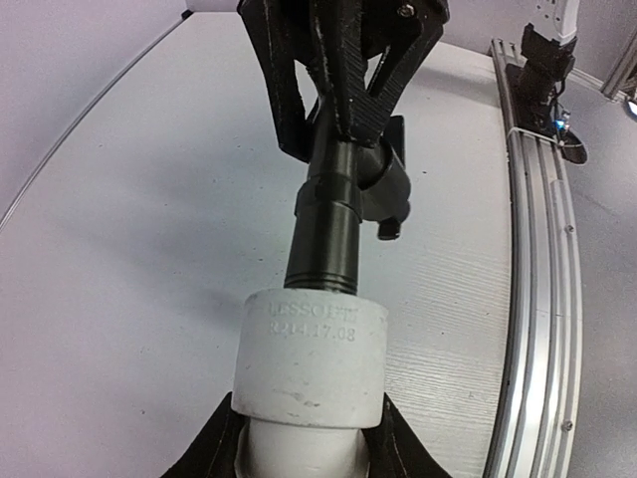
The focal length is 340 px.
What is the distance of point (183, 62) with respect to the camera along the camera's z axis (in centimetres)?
56.0

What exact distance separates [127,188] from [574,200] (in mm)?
620

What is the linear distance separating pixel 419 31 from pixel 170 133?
1.395ft

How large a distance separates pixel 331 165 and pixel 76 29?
0.66 m

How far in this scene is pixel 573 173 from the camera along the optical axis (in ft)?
1.32

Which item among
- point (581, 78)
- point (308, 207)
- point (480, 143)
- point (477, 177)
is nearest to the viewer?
point (308, 207)

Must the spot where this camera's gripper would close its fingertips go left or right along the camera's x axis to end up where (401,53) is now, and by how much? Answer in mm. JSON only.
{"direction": "right", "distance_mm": 35}

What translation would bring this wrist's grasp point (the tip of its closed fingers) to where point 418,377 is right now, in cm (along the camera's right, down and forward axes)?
(10.2, 8.5, 19.5)

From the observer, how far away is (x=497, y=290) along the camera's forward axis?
1.084 feet

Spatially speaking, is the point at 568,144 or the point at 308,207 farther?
the point at 568,144

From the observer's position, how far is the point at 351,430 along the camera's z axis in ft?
0.21

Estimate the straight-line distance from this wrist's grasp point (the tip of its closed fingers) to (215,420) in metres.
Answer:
0.03

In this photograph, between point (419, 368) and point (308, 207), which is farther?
point (419, 368)

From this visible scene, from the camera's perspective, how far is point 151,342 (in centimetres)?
30.7

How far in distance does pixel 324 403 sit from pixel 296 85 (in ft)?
0.35

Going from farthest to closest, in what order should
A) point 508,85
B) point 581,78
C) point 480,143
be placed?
point 581,78
point 508,85
point 480,143

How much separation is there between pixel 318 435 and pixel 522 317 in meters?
0.33

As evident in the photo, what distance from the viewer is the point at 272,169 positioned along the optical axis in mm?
414

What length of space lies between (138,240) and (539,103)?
0.64 m

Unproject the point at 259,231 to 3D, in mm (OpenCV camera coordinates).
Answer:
(-56, -1, 370)

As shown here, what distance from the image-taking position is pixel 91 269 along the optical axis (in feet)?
1.14

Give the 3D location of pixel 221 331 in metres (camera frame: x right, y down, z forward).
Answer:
(-0.087, 0.096, 0.315)

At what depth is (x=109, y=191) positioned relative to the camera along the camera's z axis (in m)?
0.41

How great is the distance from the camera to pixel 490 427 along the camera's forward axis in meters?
0.26

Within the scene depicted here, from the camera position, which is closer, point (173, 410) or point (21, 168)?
point (173, 410)

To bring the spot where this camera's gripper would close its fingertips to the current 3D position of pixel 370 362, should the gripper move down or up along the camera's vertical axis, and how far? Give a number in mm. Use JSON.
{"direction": "up", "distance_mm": 23}

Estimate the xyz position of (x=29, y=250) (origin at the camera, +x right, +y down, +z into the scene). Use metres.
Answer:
(-0.392, 0.025, 0.361)
